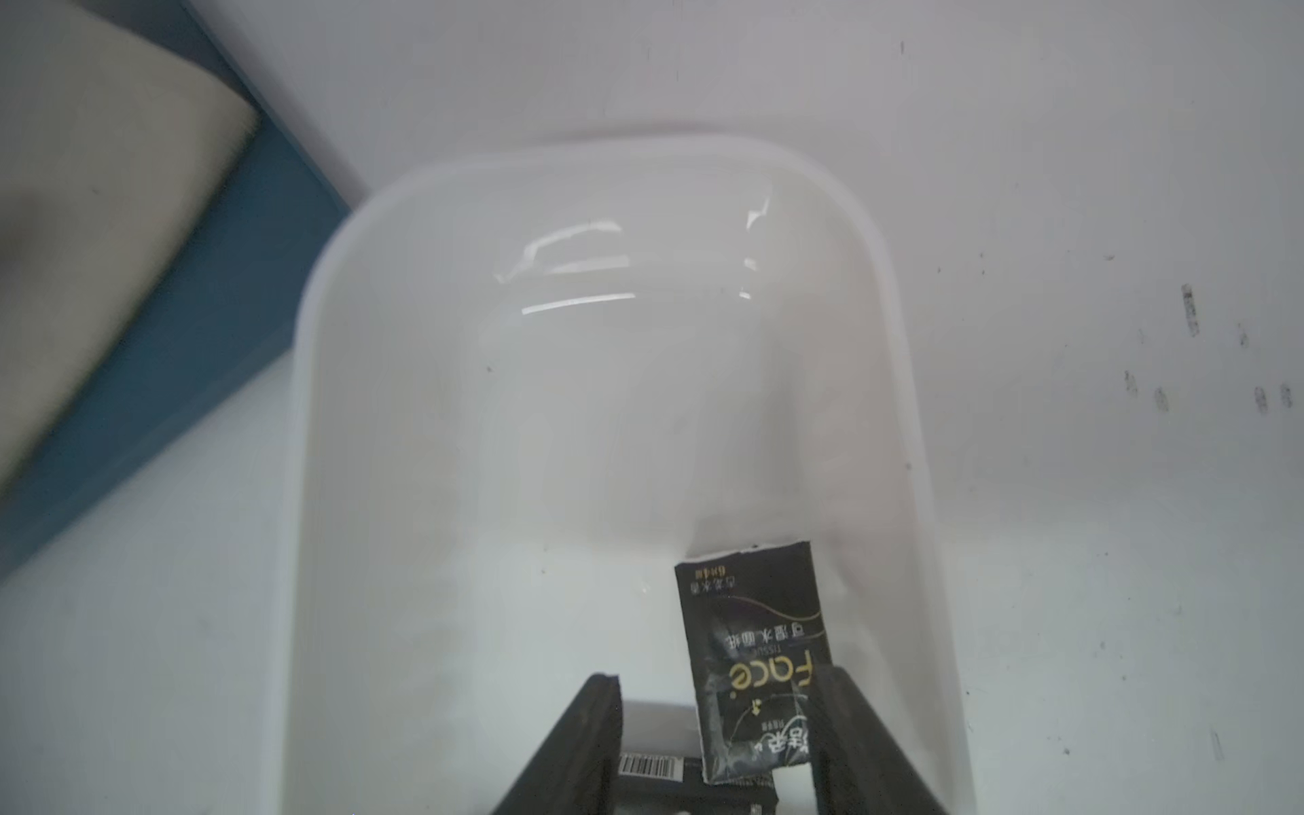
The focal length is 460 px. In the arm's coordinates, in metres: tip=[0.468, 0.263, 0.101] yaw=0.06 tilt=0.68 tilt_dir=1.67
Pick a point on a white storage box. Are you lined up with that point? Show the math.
White storage box: at (604, 386)
Going straight down, the gripper lands at: (691, 629)
Offset right in the picture ≈ -0.034 m
Offset up in the picture ≈ 0.082 m
Picture right, in the arm's axes = (cos(yaw), sin(yaw)) = (cos(0.06), sin(0.06)) = (0.998, 0.060)
Picture up, in the arm's axes = (-sin(yaw), cos(yaw)) = (-0.060, 0.998)
Move = offset right · picture right + offset up · picture up = -0.034 · (0.998, 0.060) + 0.082 · (-0.060, 0.998) = (-0.039, 0.080) m
Target = tip + move = (0.468, 0.263) + (-0.039, 0.080) = (0.429, 0.343) m
Length of the move = √((-0.039)² + 0.080²) = 0.089 m
Lined up (within 0.02 m)? 0.089 ≥ 0.02, so no
